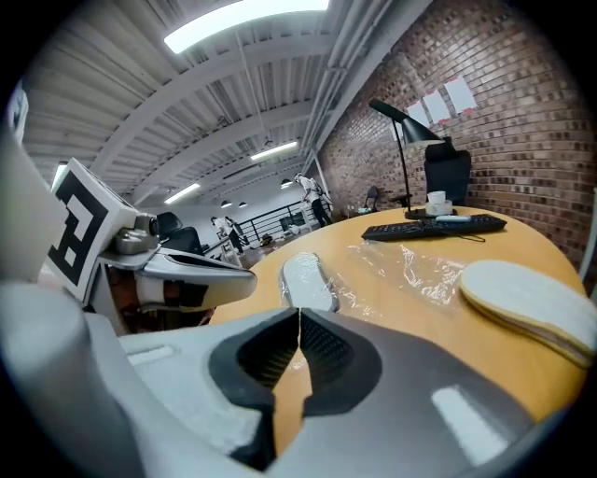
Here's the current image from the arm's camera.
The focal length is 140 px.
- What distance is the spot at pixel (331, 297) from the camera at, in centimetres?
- It's roughly 24.0 centimetres from the lens.
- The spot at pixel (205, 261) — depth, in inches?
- The camera is 5.1 inches from the spot at pixel (205, 261).
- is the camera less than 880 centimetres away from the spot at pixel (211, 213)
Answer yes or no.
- yes
